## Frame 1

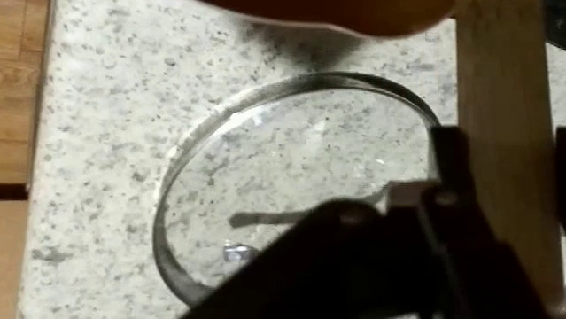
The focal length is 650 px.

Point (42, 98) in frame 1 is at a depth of 0.420 m.
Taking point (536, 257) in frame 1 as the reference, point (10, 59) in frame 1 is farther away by 1.147 m.
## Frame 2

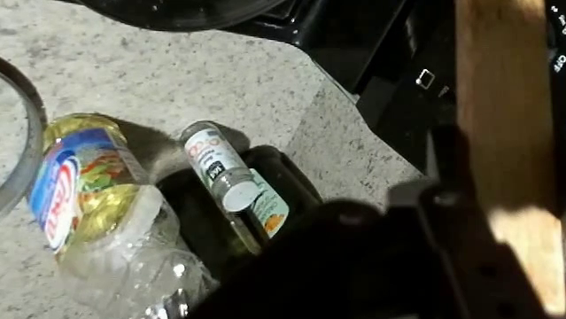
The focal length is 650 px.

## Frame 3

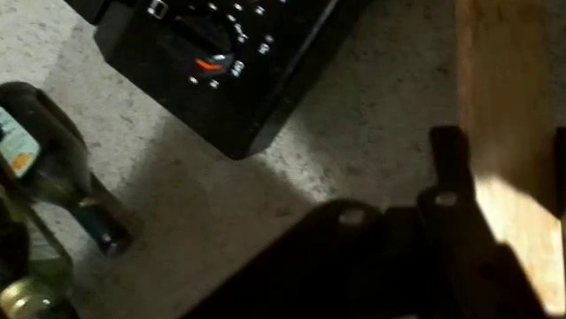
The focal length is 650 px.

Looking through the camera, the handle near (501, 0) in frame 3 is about 0.169 m away.
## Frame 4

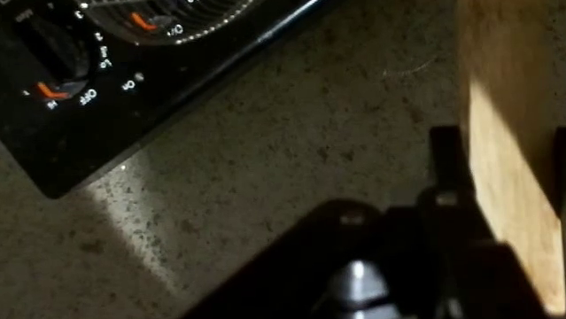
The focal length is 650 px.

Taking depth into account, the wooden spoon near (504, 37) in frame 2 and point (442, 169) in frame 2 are 0.050 m apart.
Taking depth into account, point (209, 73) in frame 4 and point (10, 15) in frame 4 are 0.126 m apart.
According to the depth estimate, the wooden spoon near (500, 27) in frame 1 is 0.167 m from the camera.
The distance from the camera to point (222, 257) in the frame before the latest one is 0.670 m.
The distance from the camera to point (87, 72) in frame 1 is 0.408 m.
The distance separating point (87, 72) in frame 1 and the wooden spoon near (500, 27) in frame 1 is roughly 0.296 m.
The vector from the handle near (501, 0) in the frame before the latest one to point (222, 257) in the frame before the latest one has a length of 0.532 m.
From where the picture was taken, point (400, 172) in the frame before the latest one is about 0.558 m away.
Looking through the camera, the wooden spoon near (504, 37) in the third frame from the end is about 0.165 m away.
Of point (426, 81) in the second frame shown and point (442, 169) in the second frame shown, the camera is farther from point (426, 81) in the second frame shown.
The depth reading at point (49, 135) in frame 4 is 0.446 m.
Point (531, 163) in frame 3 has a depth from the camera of 0.158 m.
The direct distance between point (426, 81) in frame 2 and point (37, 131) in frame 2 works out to 0.340 m.
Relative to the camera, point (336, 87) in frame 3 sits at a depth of 0.585 m.
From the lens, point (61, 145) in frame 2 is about 0.614 m away.
